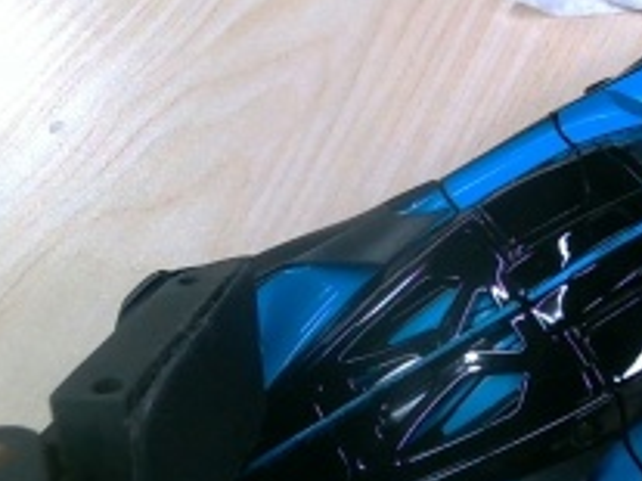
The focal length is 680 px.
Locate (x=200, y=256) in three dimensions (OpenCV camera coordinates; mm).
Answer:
(-24, 3, 146)

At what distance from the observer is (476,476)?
8.9cm

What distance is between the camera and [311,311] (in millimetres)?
104

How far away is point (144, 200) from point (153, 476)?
9.8 cm

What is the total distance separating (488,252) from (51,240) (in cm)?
9.8

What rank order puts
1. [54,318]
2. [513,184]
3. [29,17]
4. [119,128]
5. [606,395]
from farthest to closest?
[29,17] > [119,128] > [54,318] > [513,184] > [606,395]

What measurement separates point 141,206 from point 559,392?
0.330 ft

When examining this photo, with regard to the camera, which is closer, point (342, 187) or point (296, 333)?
point (296, 333)

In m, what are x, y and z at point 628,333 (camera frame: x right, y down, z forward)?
(0.044, 0.013, 0.090)

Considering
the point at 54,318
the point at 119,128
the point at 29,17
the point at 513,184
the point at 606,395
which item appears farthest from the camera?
the point at 29,17

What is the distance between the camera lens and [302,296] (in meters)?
0.11

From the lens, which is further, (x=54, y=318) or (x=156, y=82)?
(x=156, y=82)

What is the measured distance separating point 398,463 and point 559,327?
0.097ft

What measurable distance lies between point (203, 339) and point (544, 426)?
0.05 m

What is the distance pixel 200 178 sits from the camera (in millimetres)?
155

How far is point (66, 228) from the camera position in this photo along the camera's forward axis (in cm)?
15.5

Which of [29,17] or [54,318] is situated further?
[29,17]

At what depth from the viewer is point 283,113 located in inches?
6.30

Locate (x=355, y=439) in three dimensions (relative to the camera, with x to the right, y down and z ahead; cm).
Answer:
(0.5, 2.8, 9.4)

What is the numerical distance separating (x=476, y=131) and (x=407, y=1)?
1.72 inches

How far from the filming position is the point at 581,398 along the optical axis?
0.09m

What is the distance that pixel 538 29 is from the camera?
0.16 meters

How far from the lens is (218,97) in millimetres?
165
